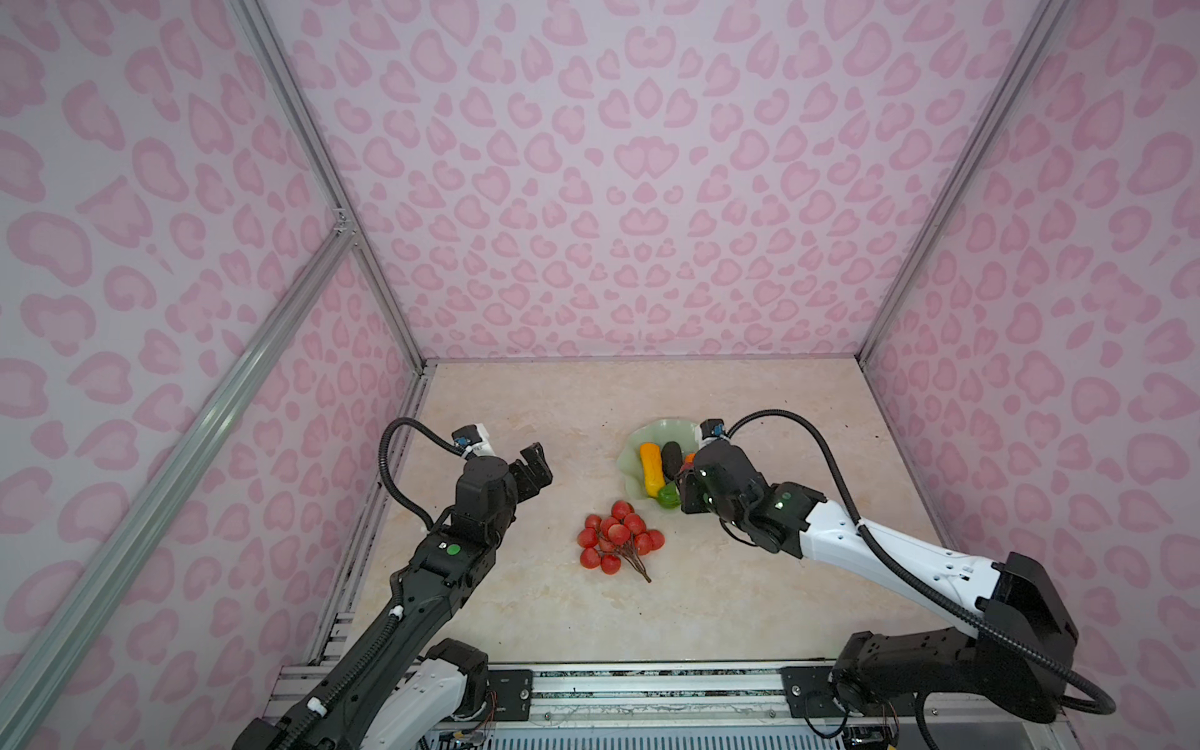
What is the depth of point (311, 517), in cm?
86.0
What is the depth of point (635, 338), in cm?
122.1
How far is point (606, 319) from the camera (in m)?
1.18
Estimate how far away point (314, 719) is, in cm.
40.9
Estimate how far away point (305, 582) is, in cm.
83.9
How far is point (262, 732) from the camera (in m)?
0.40
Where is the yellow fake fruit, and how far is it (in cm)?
(654, 476), 95.9 cm
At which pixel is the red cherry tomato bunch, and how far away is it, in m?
(604, 542), 0.878 m
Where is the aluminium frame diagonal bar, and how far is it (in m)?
(340, 234), 0.914 m
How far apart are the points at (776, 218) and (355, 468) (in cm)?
104.4
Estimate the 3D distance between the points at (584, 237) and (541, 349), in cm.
35.0
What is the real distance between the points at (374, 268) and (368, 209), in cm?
12.7
